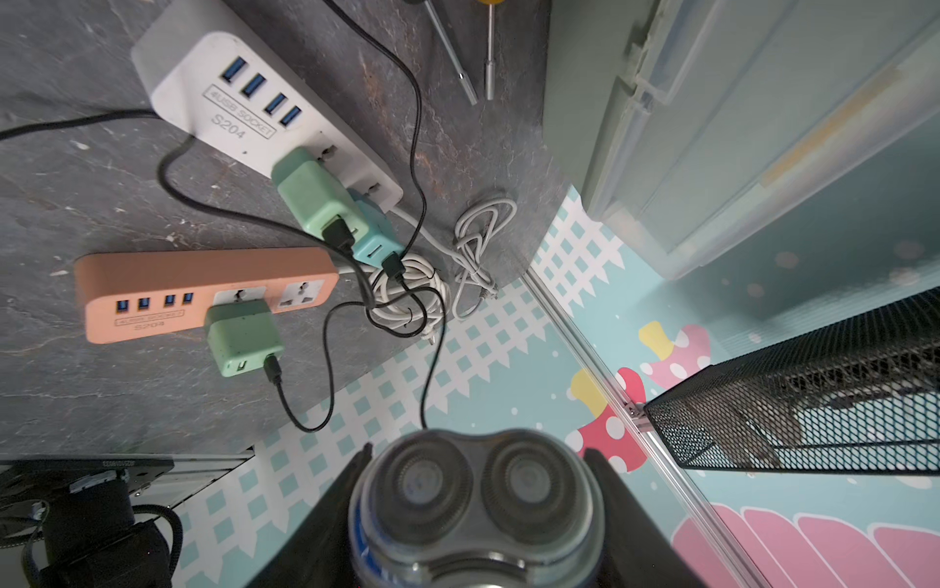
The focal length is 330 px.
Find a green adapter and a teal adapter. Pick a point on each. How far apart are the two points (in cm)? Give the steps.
Green adapter: pixel (243, 337), depth: about 24.4 cm
Teal adapter: pixel (377, 246), depth: about 23.0 cm
Difference in the image plane: about 12.1 cm
Depth difference = 24.4 - 23.0 = 1.4 cm
Total distance = sqrt(difference in the image plane^2 + depth difference^2) = sqrt(12.1^2 + 1.4^2) = 12.2 cm
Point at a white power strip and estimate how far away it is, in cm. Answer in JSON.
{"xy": [223, 88], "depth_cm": 14.7}
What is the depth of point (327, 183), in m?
0.183
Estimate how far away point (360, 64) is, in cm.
20.5
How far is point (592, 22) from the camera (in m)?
0.211
